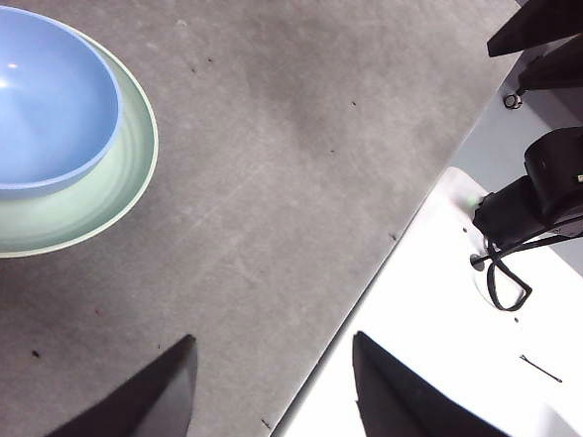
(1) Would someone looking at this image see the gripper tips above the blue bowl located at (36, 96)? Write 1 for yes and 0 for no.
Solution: 0.
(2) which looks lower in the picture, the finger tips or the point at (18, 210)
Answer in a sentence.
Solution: The finger tips are lower in the picture.
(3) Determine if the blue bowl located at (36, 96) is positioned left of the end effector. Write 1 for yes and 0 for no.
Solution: 1
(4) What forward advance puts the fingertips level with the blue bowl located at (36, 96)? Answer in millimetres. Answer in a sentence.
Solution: Counting only the direction the gripper points, the blue bowl located at (36, 96) is ahead of the jaw tips by 235 millimetres.
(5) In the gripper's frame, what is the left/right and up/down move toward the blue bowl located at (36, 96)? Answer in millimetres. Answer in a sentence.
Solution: The in-plane displacement from the gripper axis to the blue bowl located at (36, 96) amounts to 173 millimetres left and 53 millimetres up.
